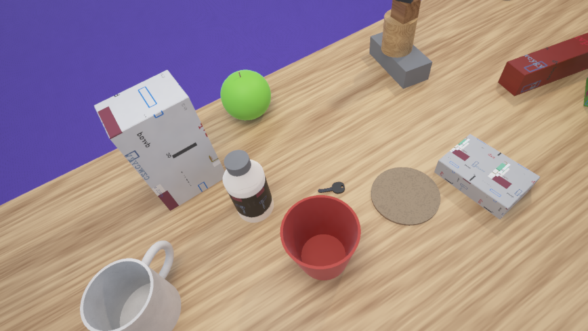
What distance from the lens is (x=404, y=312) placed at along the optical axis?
38.4cm

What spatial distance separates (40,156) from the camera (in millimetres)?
1727

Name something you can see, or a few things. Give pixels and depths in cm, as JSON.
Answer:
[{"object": "coaster", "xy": [405, 196], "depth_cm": 46.6}, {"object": "box", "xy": [162, 138], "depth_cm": 41.3}, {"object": "key", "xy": [334, 188], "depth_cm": 48.7}]

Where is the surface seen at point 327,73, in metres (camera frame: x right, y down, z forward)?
(0.063, -0.173, 0.644)

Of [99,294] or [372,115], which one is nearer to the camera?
[99,294]

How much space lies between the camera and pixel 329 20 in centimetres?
213.8

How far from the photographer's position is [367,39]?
69.2cm

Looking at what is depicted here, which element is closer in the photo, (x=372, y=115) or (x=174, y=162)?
(x=174, y=162)

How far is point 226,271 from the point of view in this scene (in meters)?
0.437

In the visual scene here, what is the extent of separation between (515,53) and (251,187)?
0.541 m

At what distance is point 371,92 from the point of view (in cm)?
59.9

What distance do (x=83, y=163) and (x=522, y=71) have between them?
178.7 centimetres

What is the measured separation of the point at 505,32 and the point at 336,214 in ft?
1.733

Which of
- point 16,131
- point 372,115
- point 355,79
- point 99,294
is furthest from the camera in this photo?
point 16,131

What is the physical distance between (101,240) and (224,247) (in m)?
0.183

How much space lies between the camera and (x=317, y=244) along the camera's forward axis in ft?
1.442

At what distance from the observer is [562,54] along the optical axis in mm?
536

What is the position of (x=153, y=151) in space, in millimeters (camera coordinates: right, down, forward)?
(-170, -17, 417)
